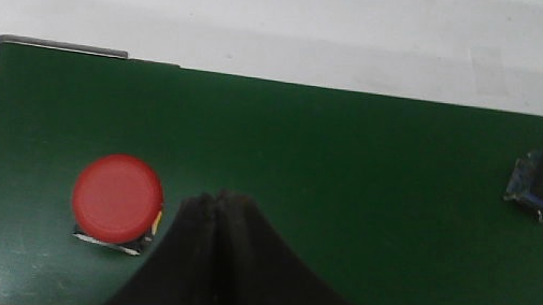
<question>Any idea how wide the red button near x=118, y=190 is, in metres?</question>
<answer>Around 0.042 metres across.</answer>
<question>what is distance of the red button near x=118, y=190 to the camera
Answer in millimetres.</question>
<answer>253 millimetres.</answer>
